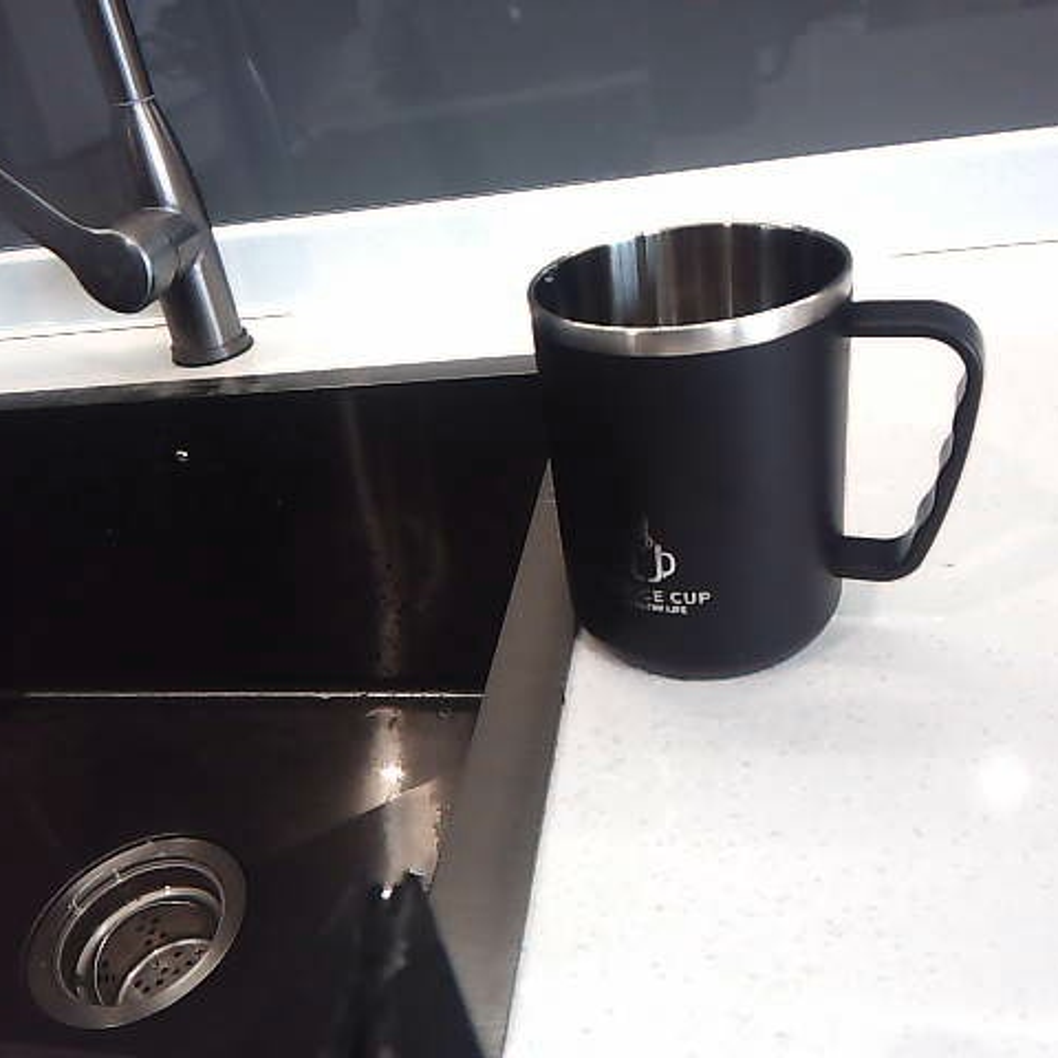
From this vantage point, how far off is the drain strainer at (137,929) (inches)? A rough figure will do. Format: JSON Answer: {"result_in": 18}
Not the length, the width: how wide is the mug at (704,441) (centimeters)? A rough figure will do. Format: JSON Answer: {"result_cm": 11}
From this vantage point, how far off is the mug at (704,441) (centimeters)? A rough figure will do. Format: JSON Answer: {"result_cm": 25}
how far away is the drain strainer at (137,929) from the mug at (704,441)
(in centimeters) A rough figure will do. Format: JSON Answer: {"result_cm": 35}
